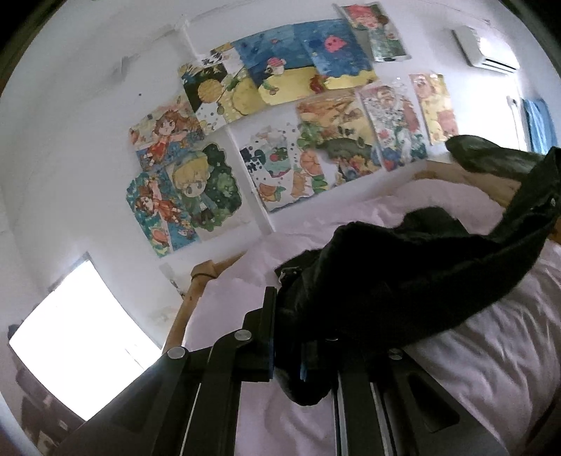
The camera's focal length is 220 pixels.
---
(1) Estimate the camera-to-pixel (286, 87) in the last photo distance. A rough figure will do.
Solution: 644 mm.
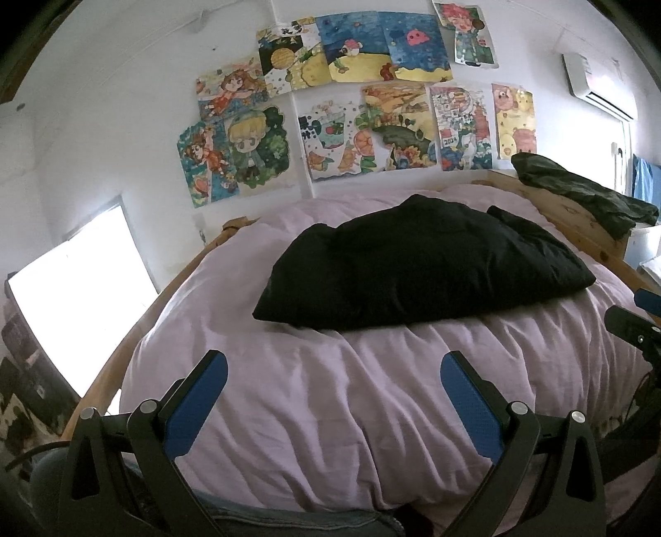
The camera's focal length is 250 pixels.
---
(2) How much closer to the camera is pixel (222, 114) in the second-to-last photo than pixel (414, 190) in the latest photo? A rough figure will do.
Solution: 263 mm.
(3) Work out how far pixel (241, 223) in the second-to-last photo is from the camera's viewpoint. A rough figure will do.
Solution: 830 mm.
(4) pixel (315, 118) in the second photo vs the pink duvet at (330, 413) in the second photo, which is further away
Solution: Pixel (315, 118) in the second photo.
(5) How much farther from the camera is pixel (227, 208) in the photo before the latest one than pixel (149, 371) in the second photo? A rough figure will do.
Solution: 494 mm.
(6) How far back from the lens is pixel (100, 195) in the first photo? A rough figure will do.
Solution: 717 mm.
